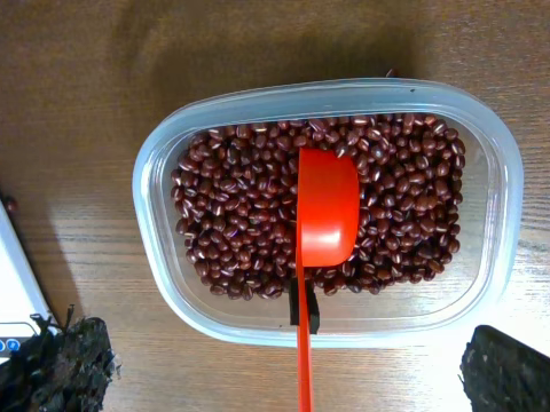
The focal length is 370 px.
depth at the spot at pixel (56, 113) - 24.0 centimeters.
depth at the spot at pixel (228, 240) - 18.8 centimeters.
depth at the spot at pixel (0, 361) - 31.1 centimeters.
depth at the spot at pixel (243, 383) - 29.9 centimeters.
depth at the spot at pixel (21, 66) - 23.3 centimeters.
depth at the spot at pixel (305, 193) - 16.5 centimeters.
